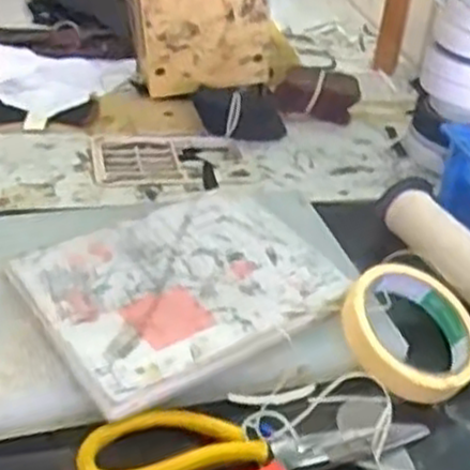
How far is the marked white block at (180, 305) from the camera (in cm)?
54.8
